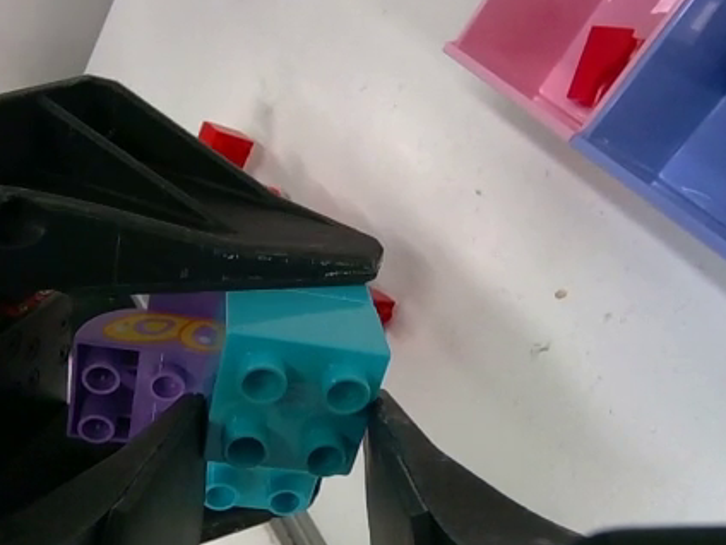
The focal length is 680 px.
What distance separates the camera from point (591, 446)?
1.003ft

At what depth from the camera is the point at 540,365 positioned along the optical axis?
0.326 m

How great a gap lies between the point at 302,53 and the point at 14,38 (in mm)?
420

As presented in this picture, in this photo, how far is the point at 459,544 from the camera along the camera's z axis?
6.6cm

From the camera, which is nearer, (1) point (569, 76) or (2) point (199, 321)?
(2) point (199, 321)

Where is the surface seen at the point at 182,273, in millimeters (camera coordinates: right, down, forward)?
(-34, 0, 126)

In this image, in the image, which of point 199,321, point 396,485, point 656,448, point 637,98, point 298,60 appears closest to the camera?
point 396,485

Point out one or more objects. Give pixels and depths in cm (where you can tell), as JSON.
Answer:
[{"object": "loose red lego", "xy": [223, 141]}, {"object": "purple lego", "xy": [124, 374], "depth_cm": 16.5}]

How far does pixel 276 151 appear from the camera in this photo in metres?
0.468

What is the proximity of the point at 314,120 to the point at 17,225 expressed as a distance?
0.352 m

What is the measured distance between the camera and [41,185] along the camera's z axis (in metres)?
0.137

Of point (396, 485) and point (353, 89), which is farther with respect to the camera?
point (353, 89)

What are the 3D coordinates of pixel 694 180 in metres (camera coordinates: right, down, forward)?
(0.135, -0.037, 0.289)

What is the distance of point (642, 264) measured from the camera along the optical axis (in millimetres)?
301

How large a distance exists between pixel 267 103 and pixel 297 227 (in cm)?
35.0

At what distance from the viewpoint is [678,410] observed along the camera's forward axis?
11.20 inches

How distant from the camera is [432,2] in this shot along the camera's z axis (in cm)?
39.2

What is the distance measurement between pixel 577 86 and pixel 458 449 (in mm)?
183
